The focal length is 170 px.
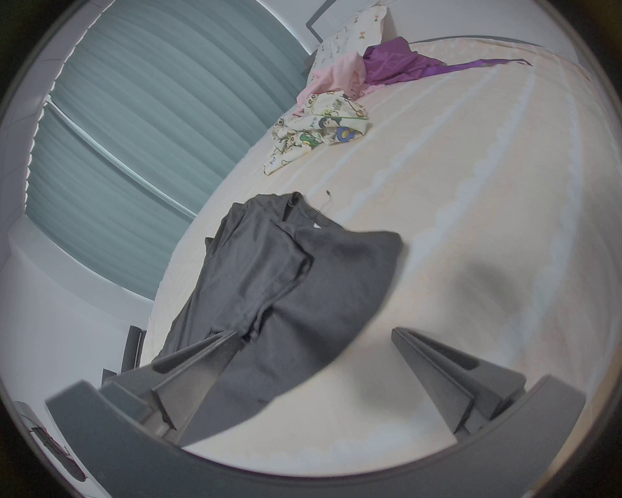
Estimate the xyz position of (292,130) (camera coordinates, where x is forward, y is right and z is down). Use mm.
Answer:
(314, -39, -253)

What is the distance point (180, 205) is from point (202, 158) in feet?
1.62

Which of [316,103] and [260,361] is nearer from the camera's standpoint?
[260,361]

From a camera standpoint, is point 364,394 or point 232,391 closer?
point 364,394

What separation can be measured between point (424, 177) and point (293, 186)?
0.612 feet

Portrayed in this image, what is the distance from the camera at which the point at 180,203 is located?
1322 millimetres

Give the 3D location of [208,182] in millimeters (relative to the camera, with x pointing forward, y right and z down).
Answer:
(1329, -929, -601)

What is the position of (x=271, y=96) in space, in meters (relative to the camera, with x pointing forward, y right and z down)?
(1.097, -0.328, -1.287)

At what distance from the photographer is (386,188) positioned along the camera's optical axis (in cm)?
14.1

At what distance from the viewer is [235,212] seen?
0.35m

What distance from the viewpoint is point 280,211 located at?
21.8 centimetres

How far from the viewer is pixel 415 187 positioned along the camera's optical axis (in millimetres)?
122

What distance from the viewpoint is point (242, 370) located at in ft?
0.43

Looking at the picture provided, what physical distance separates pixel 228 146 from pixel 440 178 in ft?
5.26

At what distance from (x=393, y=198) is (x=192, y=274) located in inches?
19.83

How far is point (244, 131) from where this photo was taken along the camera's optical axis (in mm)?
1201

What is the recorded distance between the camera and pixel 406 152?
0.14m

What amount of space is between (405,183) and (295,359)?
0.17m

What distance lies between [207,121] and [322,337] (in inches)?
65.52

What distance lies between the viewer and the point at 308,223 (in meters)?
0.18

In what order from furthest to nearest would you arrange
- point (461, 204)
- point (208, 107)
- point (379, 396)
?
point (208, 107) → point (461, 204) → point (379, 396)

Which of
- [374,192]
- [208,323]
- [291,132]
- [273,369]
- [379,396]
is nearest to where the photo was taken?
[379,396]

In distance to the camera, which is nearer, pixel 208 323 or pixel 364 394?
pixel 364 394
